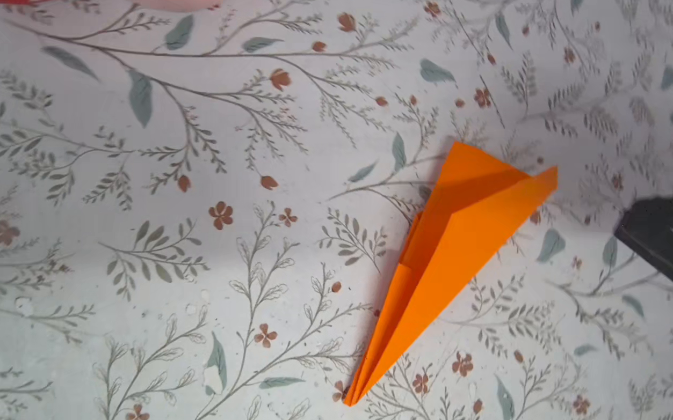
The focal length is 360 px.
Query: The plane seen at (x=447, y=262) from pixel (x=357, y=244), distance? Measure in meters.
Result: 0.059
Query: Distance of pixel (x=24, y=125) from the lens? Measure in meters.
Result: 0.198
Query: The plane seen at (x=447, y=262) is how far from the camera? Measure in meters.
Result: 0.247
Query: Work out how far pixel (x=425, y=325) is from the camera's viewpoint. Measure in meters.
Result: 0.248
Query: If you measured straight from pixel (x=230, y=16) to pixel (x=291, y=199) with a ruler, what would you get? Measure in meters.
Result: 0.135
Query: Tell me the distance from the viewpoint to pixel (x=63, y=189). Measure in meters.
Result: 0.198
